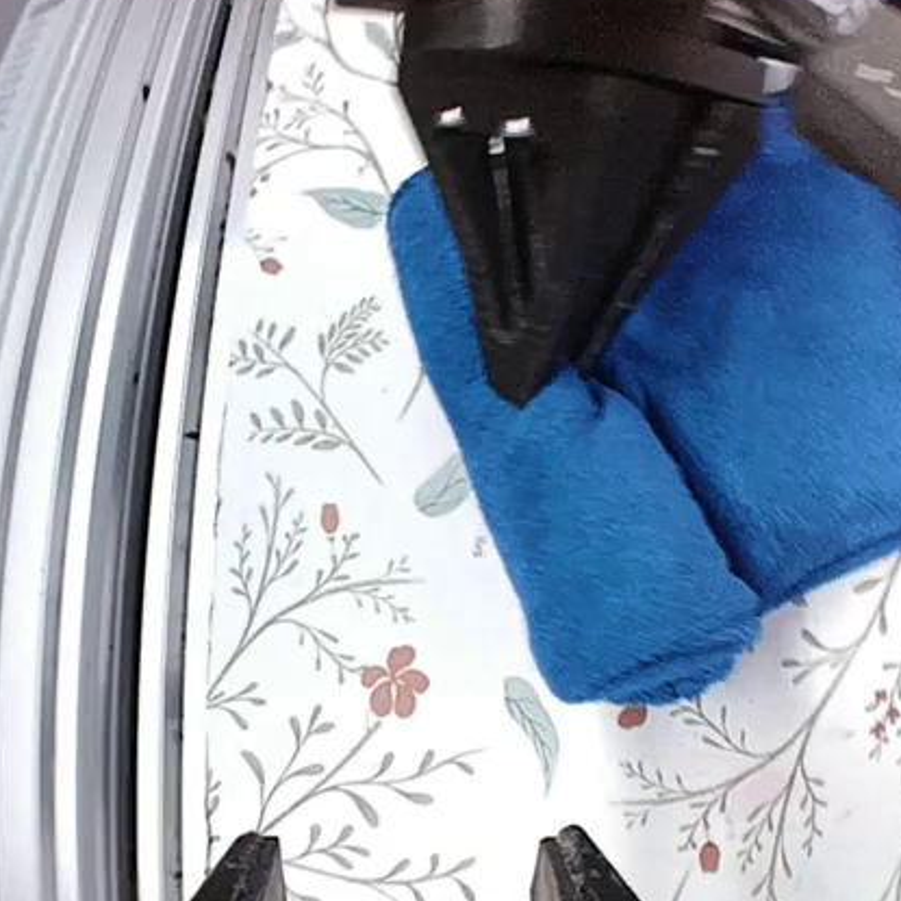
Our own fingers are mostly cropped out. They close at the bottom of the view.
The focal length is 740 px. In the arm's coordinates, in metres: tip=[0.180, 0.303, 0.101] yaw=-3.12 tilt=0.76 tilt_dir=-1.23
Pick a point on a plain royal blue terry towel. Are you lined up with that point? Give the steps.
Plain royal blue terry towel: pixel (813, 400)
Where the gripper would land, going straight down: (510, 778)
Error right in the picture ≈ 0.084 m
Error up in the picture ≈ 0.085 m
Picture right, in the arm's axes = (cos(yaw), sin(yaw)) = (cos(-3.12), sin(-3.12)) = (-1.000, -0.022)
Picture up, in the arm's axes = (-sin(yaw), cos(yaw)) = (0.022, -1.000)
Move = error right * picture right + error up * picture up = 0.084 * (-1.000, -0.022) + 0.085 * (0.022, -1.000) = (-0.082, -0.087) m
New position = tip + move = (0.180, 0.303) + (-0.082, -0.087) = (0.098, 0.216) m
Distance to move = sqrt((-0.082)^2 + (-0.087)^2) = 0.120 m
Lined up (within 0.02 m)? 0.120 >= 0.02, so no
